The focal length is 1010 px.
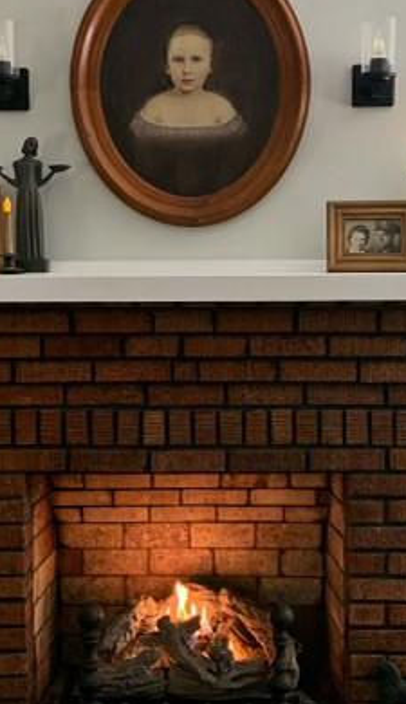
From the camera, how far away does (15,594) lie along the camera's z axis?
8.56 feet

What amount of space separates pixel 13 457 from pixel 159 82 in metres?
1.04

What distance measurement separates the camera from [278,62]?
2555 millimetres

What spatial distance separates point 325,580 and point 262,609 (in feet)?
0.64

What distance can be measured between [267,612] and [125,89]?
1496mm

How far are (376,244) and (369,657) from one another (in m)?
1.04

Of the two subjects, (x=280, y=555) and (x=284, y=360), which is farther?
(x=280, y=555)

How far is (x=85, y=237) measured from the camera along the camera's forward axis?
263cm

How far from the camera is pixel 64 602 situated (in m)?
2.97

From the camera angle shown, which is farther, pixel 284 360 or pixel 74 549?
pixel 74 549

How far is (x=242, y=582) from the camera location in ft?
9.71

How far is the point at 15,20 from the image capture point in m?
2.54

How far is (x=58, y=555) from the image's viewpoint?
2.96 m

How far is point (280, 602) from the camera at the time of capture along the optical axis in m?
2.92

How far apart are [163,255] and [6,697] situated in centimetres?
120

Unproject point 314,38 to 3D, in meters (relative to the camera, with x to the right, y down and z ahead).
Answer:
(0.29, -0.81, 2.54)

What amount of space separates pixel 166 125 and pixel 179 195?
0.19m

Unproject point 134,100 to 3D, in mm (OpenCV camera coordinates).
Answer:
(-179, -657, 2586)

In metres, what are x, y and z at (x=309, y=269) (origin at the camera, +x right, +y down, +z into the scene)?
(0.27, -0.21, 2.58)

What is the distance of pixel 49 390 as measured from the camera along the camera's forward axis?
2.52 m
